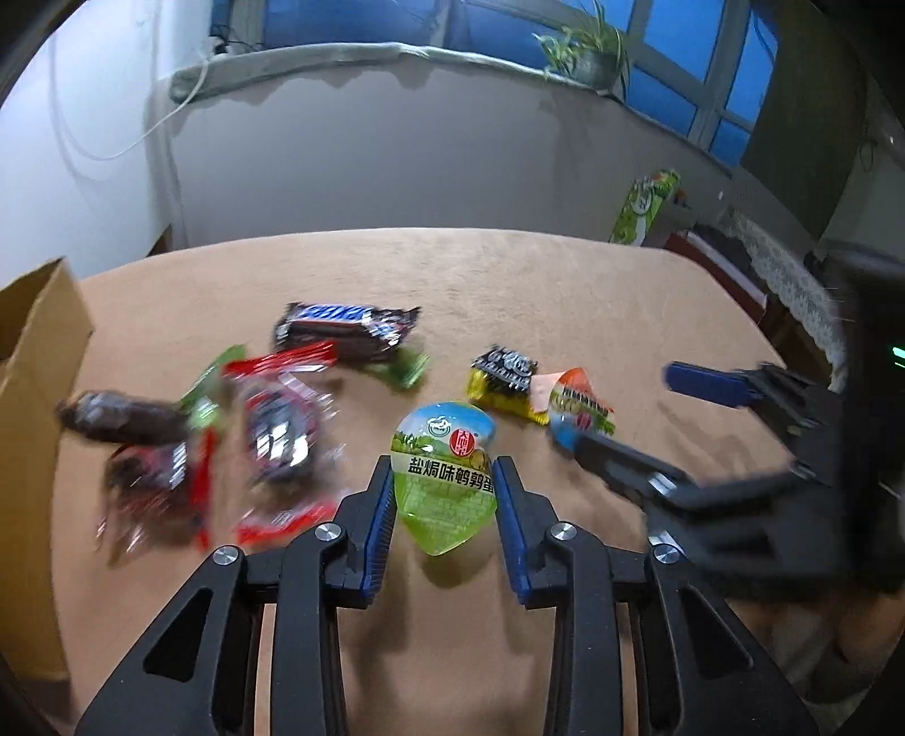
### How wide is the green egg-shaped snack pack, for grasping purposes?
3.1 cm wide.

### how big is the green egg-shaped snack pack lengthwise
I'd say 5.0 cm.

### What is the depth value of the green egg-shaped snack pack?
10.7 cm.

